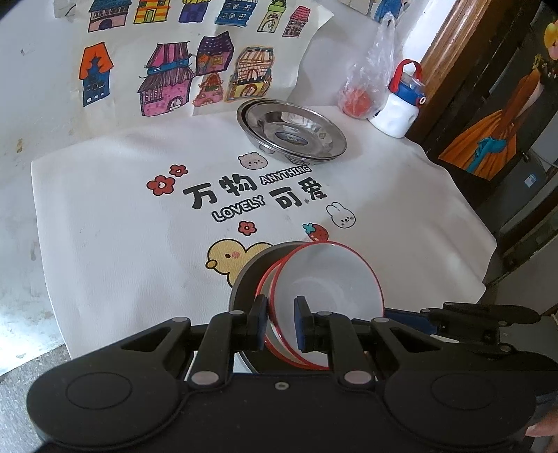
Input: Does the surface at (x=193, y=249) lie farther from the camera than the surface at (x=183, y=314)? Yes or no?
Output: yes
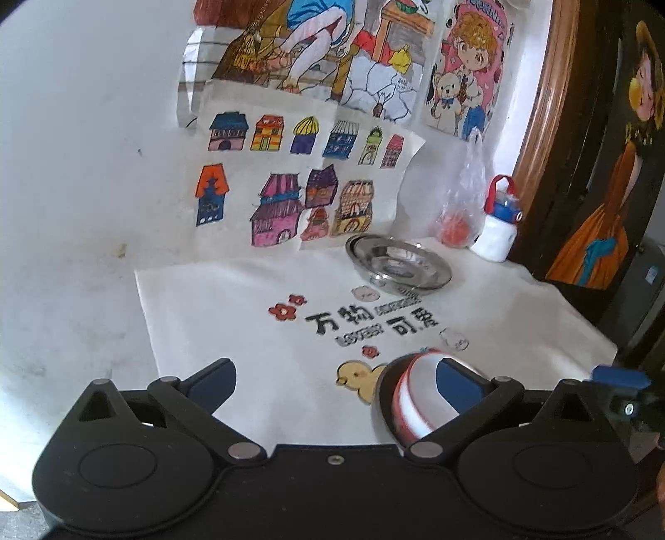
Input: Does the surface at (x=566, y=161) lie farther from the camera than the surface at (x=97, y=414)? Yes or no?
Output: yes
